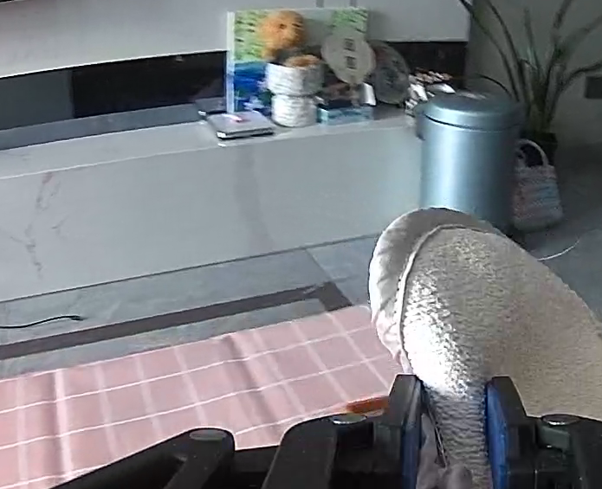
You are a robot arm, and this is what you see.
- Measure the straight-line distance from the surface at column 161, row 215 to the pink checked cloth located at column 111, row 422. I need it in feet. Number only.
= 3.5
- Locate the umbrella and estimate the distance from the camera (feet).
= Umbrella not found
